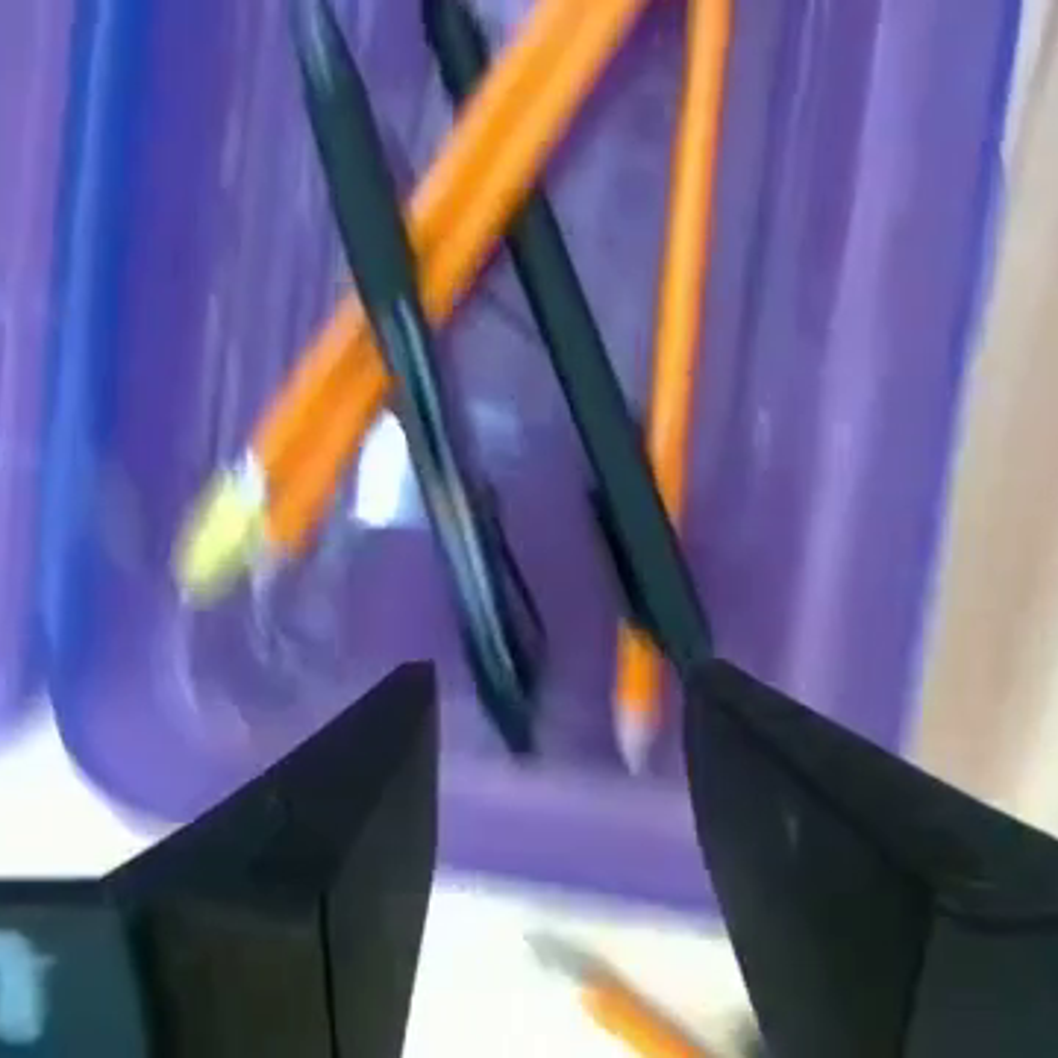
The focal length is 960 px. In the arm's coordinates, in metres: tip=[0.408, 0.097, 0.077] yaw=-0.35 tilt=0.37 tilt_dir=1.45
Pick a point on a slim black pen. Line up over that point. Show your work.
Slim black pen: pixel (498, 615)
Spot straight below the gripper: (572, 638)
Offset right in the image ~ -0.014 m
Offset up in the image ~ 0.006 m
Image right, in the arm's axes = (cos(yaw), sin(yaw)) = (cos(-0.35), sin(-0.35)) = (0.939, -0.343)
Image up, in the arm's axes = (-sin(yaw), cos(yaw)) = (0.343, 0.939)
Move = offset right * image right + offset up * image up = -0.014 * (0.939, -0.343) + 0.006 * (0.343, 0.939) = (-0.011, 0.010) m
Target = tip + move = (0.408, 0.097) + (-0.011, 0.010) = (0.397, 0.107) m
Length of the move = sqrt((-0.011)**2 + 0.010**2) = 0.015 m
Lined up already (within 0.02 m)? 0.015 < 0.02, so yes
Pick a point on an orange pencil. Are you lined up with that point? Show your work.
Orange pencil: pixel (642, 648)
Spot straight below the gripper: (572, 638)
Offset right in the image ~ 0.013 m
Offset up in the image ~ -0.002 m
Image right, in the arm's axes = (cos(yaw), sin(yaw)) = (cos(-0.35), sin(-0.35)) = (0.939, -0.343)
Image up, in the arm's axes = (-sin(yaw), cos(yaw)) = (0.343, 0.939)
Move = offset right * image right + offset up * image up = 0.013 * (0.939, -0.343) + (-0.002) * (0.343, 0.939) = (0.012, -0.006) m
Target = tip + move = (0.408, 0.097) + (0.012, -0.006) = (0.420, 0.091) m
Length of the move = sqrt(0.012**2 + (-0.006)**2) = 0.013 m
Lined up (within 0.02 m)? 0.013 < 0.02, so yes
